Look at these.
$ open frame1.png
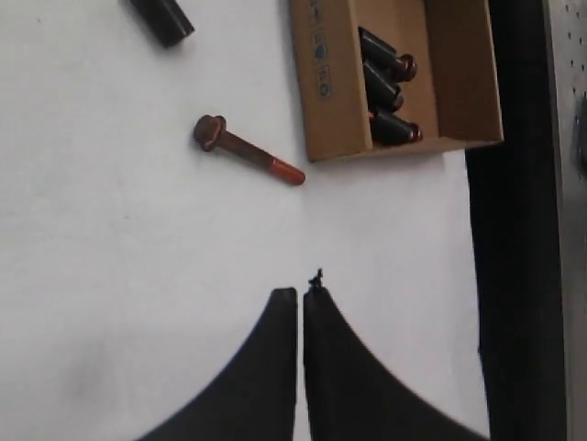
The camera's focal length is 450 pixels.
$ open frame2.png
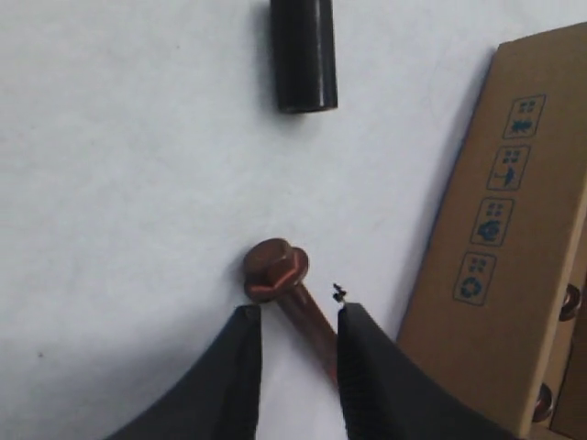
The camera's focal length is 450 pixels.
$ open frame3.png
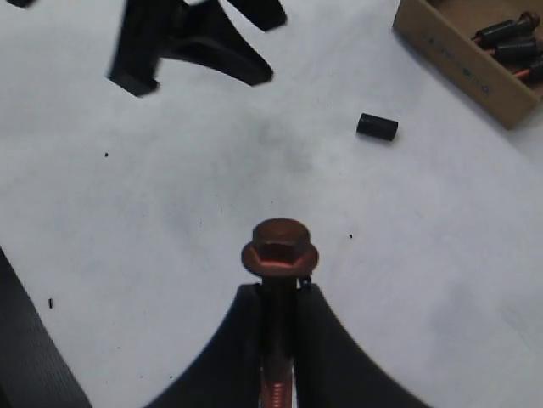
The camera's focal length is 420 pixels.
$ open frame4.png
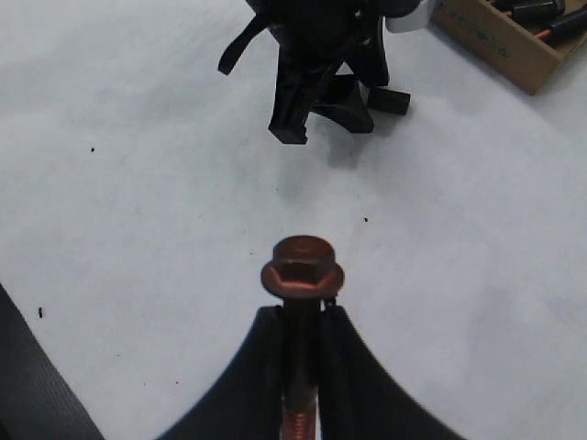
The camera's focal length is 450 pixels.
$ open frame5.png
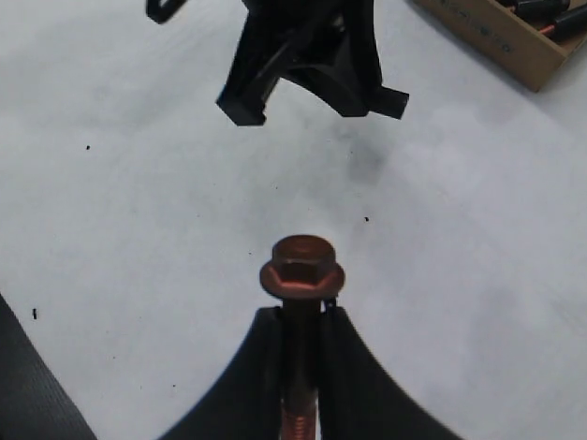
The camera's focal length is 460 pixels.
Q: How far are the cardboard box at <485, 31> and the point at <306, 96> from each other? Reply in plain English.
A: It comes to 15.2cm.
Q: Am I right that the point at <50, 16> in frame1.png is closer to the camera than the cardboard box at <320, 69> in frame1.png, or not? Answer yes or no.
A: yes
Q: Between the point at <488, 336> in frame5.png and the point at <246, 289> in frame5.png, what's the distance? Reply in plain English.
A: approx 17.9cm
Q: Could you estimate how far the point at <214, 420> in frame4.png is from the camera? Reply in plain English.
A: That's 7.0cm.
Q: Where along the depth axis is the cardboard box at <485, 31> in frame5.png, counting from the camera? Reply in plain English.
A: It's roughly 36.5cm from the lens.
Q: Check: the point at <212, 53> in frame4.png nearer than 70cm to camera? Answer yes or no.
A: yes
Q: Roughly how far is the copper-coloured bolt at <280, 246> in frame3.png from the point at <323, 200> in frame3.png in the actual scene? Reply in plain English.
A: Roughly 28.5cm in a straight line.
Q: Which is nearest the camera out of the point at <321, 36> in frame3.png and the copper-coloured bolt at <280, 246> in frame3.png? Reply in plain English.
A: It's the copper-coloured bolt at <280, 246> in frame3.png.
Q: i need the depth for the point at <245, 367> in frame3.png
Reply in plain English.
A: I'd say 7.7cm.
